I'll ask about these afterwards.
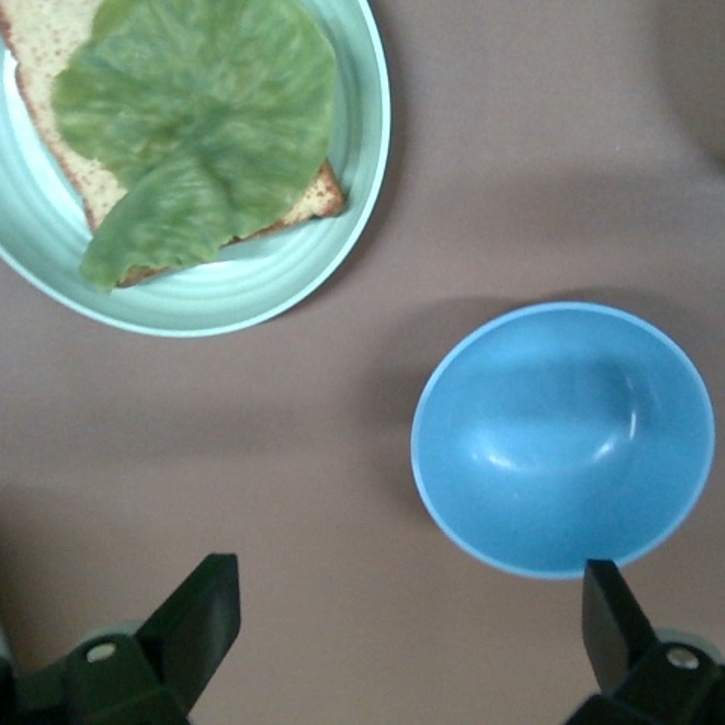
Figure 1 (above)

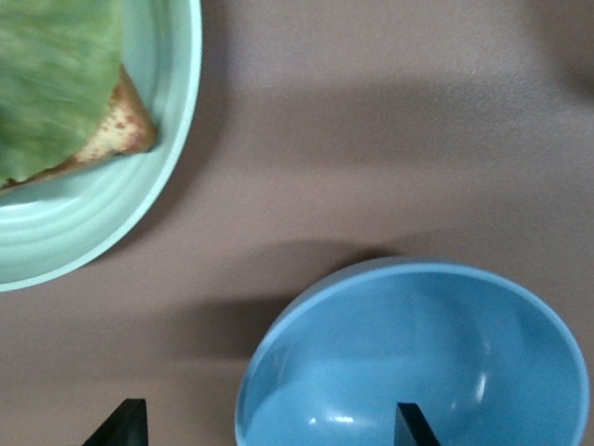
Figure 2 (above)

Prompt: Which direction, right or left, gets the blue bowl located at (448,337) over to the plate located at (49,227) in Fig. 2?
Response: Left.

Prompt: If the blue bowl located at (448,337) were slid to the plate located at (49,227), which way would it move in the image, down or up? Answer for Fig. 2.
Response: Up.

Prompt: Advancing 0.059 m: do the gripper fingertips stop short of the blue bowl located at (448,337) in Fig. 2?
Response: No.

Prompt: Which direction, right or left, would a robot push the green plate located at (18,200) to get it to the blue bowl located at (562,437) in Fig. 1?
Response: Right.

